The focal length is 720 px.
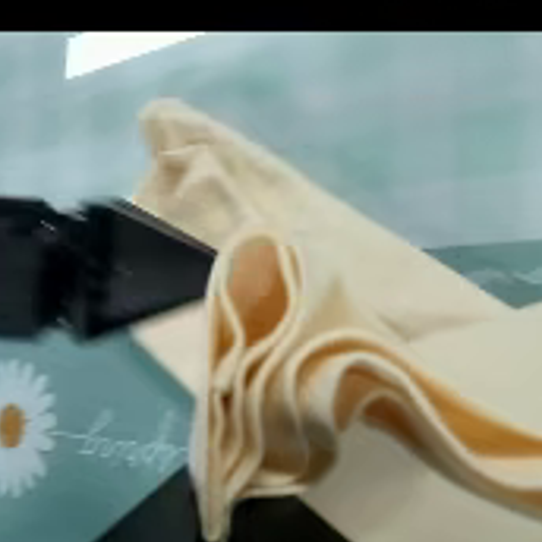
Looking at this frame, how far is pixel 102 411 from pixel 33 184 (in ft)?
0.748

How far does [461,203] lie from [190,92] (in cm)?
23.7

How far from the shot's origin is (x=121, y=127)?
0.599m

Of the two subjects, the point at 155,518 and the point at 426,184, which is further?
the point at 426,184

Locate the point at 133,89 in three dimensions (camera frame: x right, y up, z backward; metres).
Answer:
(-0.112, 0.148, -0.599)

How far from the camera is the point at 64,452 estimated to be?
56.7cm

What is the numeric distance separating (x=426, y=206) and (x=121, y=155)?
0.882 ft

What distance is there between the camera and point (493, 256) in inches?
16.26

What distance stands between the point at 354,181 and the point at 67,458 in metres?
0.314

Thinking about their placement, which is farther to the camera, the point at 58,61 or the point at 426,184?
the point at 58,61

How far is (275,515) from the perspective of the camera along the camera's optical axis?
0.147 meters

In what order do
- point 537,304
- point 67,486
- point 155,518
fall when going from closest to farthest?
point 155,518 < point 537,304 < point 67,486

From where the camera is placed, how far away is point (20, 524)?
22.90 inches

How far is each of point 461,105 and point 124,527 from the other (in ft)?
1.194

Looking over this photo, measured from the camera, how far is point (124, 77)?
60.7 centimetres

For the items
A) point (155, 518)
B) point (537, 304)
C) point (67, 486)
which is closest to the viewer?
point (155, 518)

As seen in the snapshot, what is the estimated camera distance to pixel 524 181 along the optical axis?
1.354 feet

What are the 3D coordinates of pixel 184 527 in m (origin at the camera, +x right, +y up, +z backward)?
(-0.017, -0.051, -0.138)

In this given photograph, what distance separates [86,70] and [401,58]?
0.298 metres

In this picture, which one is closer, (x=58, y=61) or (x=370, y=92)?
(x=370, y=92)

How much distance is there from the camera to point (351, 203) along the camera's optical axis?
470 mm

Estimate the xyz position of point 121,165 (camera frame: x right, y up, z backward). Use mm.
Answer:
(-122, 86, -591)

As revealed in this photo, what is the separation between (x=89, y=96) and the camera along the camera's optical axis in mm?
628
